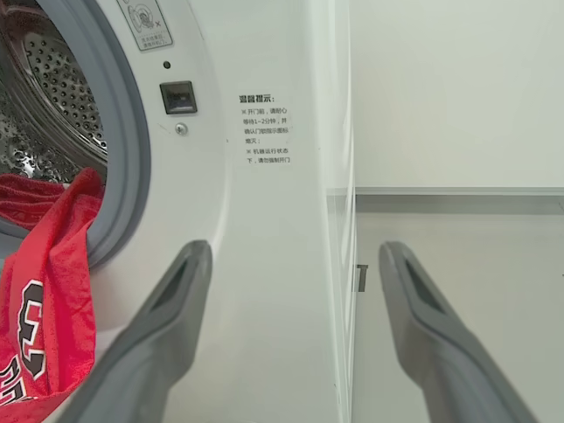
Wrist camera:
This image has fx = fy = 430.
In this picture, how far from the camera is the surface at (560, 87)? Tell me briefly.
732 mm, roughly.

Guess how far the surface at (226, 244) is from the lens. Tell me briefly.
Roughly 290 mm from the viewpoint.

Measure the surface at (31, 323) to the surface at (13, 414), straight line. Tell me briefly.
Roughly 66 mm in a straight line.

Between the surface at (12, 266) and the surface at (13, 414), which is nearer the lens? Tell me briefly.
The surface at (13, 414) is closer to the camera.

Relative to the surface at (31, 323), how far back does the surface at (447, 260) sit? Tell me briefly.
It's 455 mm farther away.

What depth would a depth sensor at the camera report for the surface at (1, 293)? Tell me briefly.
337 mm.

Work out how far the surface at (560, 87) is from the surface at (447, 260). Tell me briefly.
Straight line: 343 mm.

